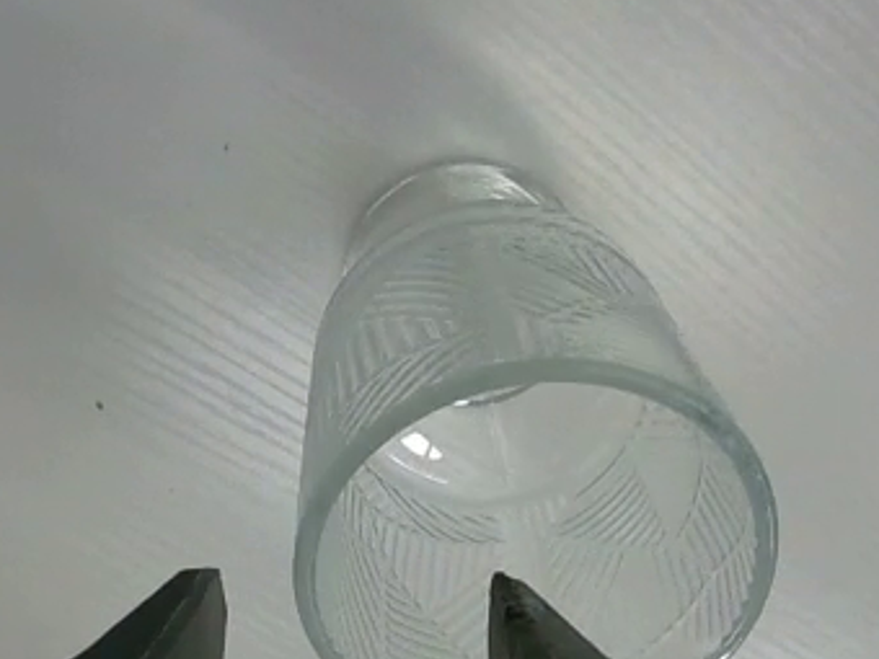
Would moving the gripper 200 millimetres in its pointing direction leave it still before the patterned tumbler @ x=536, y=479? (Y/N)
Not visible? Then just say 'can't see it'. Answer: N.
